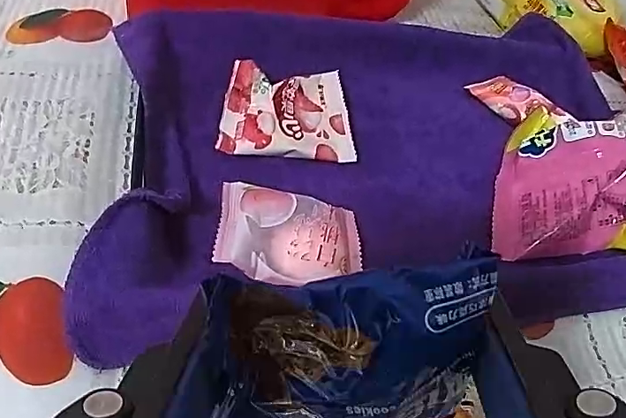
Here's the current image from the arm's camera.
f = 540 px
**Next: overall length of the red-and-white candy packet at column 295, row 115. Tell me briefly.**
It's 7.5cm long.

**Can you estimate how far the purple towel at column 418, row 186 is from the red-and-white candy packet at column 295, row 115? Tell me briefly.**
roughly 8.4cm

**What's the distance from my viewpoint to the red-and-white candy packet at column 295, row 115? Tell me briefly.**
31.8cm.

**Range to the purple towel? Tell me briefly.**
32.1cm, roughly.

